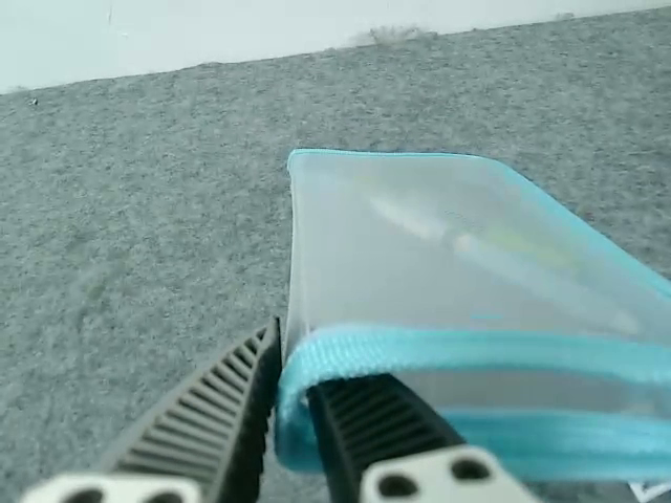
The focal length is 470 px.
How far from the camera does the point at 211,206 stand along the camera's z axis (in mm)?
301

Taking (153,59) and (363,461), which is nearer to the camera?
(363,461)

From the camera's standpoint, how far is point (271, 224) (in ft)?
0.938

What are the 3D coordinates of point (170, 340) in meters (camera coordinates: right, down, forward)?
(-0.082, 0.043, 0.237)

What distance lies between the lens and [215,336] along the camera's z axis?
236 millimetres

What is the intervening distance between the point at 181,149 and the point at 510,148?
22.9cm

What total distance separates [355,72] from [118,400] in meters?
0.304

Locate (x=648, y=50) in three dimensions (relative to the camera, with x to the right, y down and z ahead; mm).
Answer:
(251, -162, 376)

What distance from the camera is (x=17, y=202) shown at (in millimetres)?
321

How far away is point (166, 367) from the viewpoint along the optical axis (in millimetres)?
226

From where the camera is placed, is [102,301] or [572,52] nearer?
[102,301]

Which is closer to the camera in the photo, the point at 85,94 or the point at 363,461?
the point at 363,461

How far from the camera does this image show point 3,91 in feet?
1.387

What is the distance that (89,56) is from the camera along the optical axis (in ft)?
1.357

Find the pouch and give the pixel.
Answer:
(451, 272)

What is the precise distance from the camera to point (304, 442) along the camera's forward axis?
118 millimetres

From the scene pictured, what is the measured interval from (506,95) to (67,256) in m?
0.319

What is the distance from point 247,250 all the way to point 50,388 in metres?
0.117
